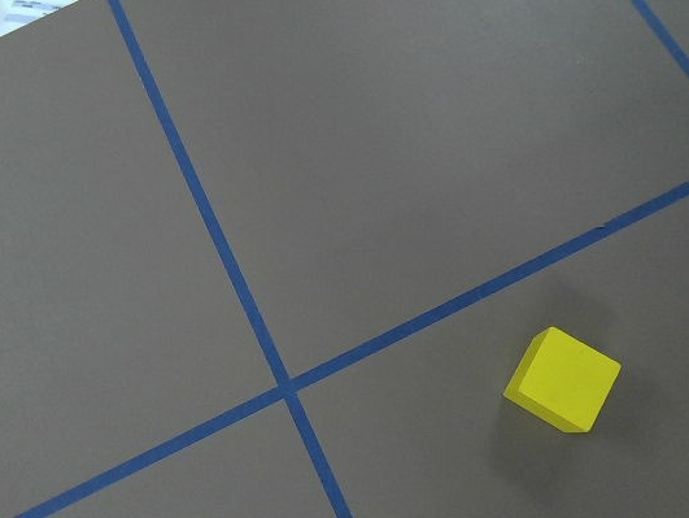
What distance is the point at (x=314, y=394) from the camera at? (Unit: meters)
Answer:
0.449 meters
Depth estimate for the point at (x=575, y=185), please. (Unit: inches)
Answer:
18.8 inches
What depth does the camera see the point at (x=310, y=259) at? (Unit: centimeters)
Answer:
47.4 centimeters
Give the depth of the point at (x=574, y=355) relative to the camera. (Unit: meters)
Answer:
0.395 meters
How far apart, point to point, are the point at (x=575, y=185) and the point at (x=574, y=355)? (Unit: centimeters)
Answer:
14.9 centimeters
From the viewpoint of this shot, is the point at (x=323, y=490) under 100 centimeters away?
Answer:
yes
